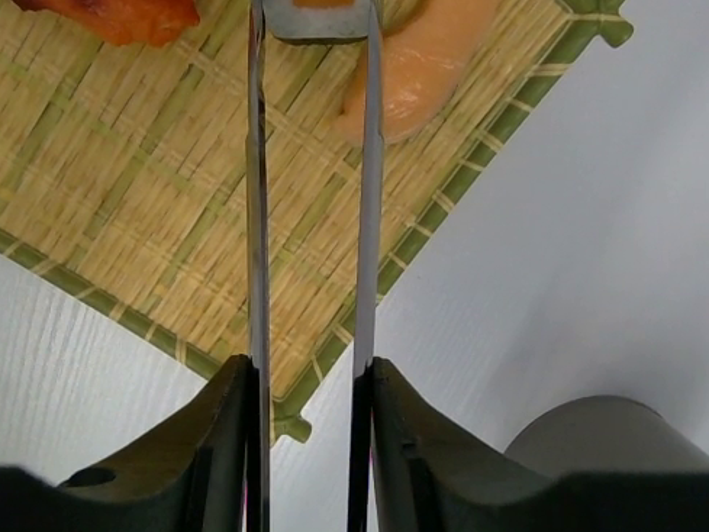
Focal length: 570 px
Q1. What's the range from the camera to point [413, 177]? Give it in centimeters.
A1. 23.5cm

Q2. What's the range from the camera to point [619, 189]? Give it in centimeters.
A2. 25.8cm

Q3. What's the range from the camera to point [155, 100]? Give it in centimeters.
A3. 21.4cm

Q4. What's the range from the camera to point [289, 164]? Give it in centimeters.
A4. 22.8cm

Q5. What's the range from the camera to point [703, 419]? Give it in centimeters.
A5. 30.2cm

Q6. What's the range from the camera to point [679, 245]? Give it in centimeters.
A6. 27.1cm

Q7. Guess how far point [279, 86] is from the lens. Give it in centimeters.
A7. 22.0cm

